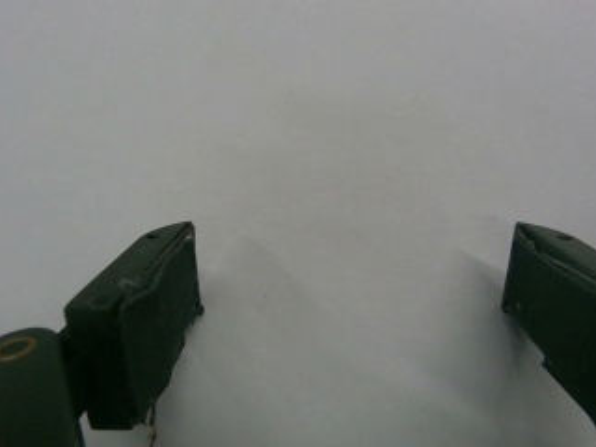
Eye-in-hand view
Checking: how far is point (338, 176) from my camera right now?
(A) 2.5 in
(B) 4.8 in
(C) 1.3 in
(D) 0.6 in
B

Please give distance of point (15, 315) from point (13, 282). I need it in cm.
1.0 cm

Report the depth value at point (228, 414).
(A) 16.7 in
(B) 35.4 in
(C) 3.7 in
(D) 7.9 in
C

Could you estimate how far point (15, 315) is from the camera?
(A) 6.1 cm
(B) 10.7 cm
B

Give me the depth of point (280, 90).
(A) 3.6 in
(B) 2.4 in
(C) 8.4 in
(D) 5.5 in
D

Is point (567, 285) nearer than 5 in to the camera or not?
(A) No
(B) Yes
B

